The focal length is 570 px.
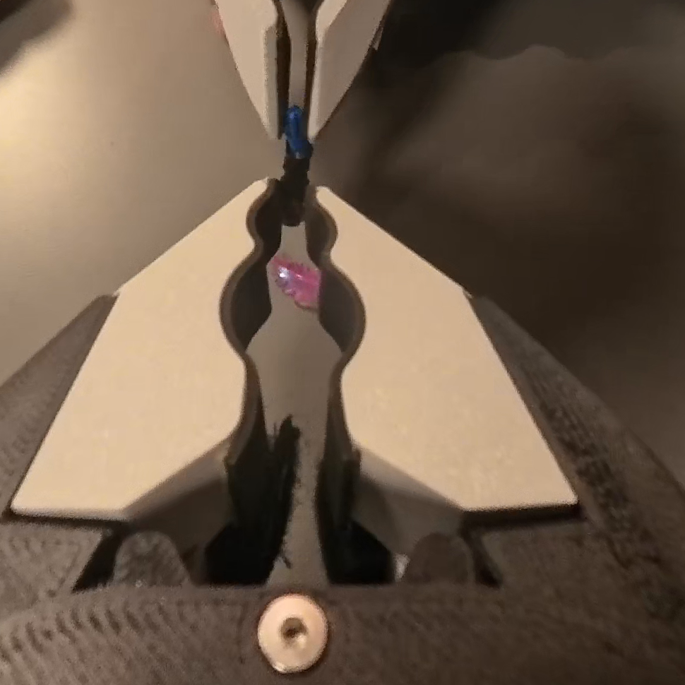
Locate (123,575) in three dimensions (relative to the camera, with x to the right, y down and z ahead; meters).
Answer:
(-0.023, 0.023, 0.062)

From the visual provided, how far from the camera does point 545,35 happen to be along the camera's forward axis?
0.780 ft

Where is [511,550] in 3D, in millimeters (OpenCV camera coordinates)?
(18, 21, 67)

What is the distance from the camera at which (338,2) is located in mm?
120

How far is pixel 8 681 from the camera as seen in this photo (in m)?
0.051

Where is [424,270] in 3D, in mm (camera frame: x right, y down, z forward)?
(15, -15, 103)

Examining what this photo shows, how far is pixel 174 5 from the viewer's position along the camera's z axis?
215 mm

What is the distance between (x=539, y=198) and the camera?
0.699ft

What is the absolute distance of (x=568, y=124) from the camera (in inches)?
8.86

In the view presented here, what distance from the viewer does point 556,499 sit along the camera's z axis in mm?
71

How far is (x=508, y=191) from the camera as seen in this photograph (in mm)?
212

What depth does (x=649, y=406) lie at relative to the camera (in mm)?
196
